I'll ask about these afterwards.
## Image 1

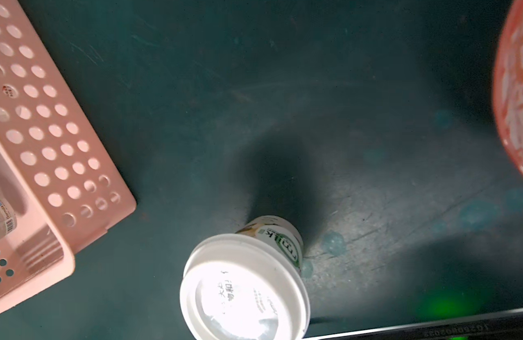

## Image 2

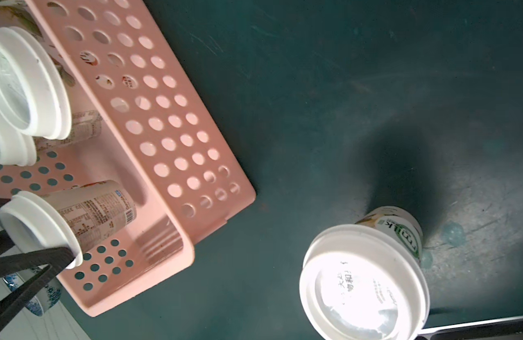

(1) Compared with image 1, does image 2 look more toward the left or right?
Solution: left
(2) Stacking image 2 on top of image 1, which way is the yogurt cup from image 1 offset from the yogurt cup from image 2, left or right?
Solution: left
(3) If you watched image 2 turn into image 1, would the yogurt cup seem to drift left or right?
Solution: left
